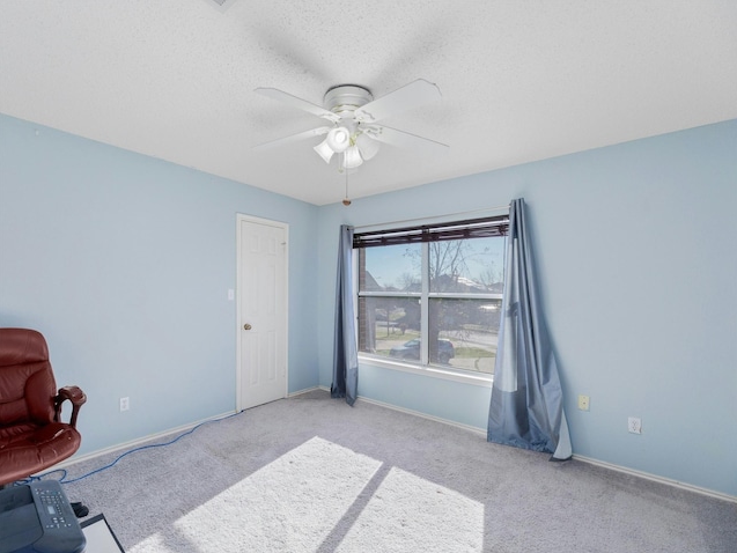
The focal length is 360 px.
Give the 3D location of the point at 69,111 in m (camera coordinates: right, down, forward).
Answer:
(-1.89, -1.04, 2.26)

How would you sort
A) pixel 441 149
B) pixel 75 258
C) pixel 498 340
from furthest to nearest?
pixel 498 340, pixel 75 258, pixel 441 149

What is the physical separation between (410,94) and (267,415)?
3232 mm

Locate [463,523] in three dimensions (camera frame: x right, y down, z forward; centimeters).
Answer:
(54, 139, 201)

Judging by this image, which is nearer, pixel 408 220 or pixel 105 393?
pixel 105 393

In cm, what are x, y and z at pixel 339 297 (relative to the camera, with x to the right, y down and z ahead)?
(-34, 25, 417)

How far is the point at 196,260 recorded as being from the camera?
3.34 m

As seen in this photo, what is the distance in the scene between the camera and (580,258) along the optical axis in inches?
110

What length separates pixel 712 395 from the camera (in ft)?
7.55

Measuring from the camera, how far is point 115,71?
6.02ft

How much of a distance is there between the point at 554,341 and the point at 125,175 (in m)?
3.71

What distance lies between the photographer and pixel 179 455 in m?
2.73

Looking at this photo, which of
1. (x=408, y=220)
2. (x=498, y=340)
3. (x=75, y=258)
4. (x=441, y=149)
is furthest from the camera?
(x=408, y=220)

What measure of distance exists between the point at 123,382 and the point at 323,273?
7.82 ft

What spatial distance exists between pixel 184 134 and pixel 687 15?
9.35 feet

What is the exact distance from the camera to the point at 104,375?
2.72 meters

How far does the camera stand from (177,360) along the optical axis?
318cm

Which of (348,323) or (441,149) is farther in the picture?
(348,323)

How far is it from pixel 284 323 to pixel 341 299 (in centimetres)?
74

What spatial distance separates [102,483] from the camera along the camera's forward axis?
2326mm

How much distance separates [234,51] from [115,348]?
7.81ft

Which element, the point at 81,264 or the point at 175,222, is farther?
the point at 175,222

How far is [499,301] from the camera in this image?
3.28m
